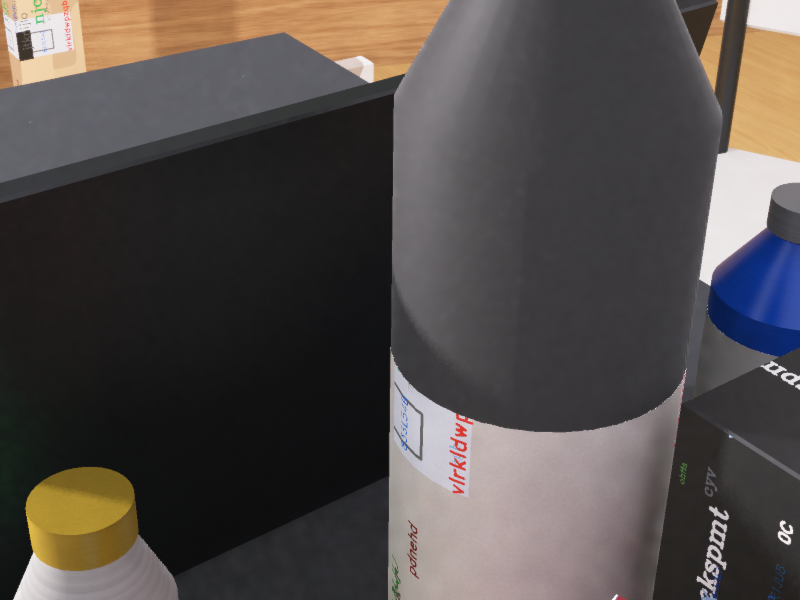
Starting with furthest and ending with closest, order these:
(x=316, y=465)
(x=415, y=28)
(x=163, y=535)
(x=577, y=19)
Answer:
(x=415, y=28) > (x=316, y=465) > (x=163, y=535) > (x=577, y=19)

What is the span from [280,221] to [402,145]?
0.097m

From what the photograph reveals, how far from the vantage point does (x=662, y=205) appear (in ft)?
1.094

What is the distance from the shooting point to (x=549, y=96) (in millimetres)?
321

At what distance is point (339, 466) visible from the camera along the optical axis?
0.559m

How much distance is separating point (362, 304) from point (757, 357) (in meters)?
0.164

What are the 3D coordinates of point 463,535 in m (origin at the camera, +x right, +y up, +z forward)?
(0.018, -0.069, 0.387)

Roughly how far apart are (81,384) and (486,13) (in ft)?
0.610

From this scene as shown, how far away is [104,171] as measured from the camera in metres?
0.377

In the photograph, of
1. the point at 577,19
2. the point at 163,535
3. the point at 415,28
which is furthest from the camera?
the point at 415,28

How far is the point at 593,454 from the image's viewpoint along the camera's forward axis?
14.44 inches

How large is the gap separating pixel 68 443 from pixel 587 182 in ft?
0.688

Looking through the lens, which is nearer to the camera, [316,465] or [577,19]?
[577,19]

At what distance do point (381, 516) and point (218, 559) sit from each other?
0.236ft

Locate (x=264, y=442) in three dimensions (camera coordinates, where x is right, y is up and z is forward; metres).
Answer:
(-0.052, -0.055, 0.513)

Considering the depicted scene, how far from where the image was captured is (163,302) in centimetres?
42.7

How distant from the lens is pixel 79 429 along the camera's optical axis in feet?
1.445

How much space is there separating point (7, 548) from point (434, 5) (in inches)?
113.99

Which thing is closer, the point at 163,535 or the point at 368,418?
the point at 163,535

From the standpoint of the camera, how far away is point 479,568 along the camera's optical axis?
15.38 inches

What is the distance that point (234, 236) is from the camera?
42.8 centimetres

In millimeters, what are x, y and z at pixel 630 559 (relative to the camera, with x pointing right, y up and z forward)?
(69, -78, 398)

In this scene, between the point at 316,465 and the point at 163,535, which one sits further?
the point at 316,465
